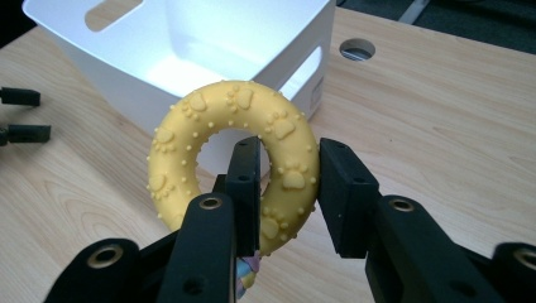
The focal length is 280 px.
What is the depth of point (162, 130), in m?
0.098
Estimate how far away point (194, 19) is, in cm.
38.5
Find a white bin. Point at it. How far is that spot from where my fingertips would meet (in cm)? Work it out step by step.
Where the fingertips would meet: pixel (289, 167), depth ≈ 11.2 cm
White bin: pixel (181, 44), depth ≈ 40.8 cm
Ahead = object depth − fingertip depth = 40.8 − 11.2 = 29.6 cm
Right of the fingertips ≈ -13.7 cm
Down from the fingertips ≈ -16.5 cm
Straight-line distance = √(ahead² + right² + down²) = √(29.6² + (-13.7)² + (-16.5)²) = 36.6 cm
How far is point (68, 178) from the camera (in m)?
0.324
